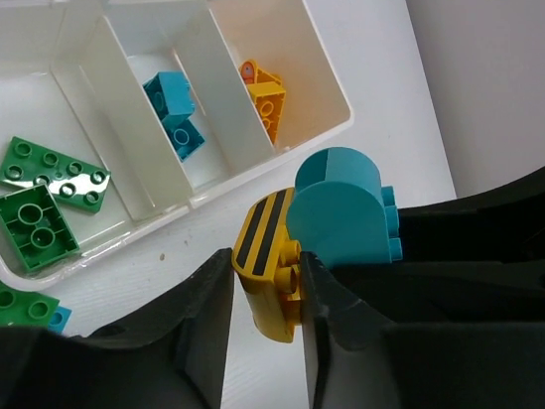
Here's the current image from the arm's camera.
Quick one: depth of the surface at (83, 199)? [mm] ~273 mm
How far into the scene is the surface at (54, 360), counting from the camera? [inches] ~1.5 in
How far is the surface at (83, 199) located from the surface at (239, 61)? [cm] ~21.4 cm
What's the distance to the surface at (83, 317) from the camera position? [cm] ~26.7 cm
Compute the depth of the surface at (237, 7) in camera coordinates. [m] ~0.333 m
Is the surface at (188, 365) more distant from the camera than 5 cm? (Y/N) Y
